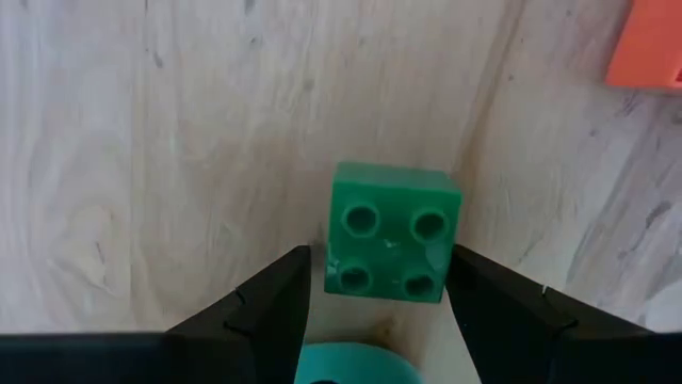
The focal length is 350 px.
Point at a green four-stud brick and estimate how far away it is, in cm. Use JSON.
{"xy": [393, 245], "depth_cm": 8.3}
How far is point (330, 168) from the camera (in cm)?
9.8
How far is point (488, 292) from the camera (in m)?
0.08
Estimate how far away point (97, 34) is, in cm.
8.8
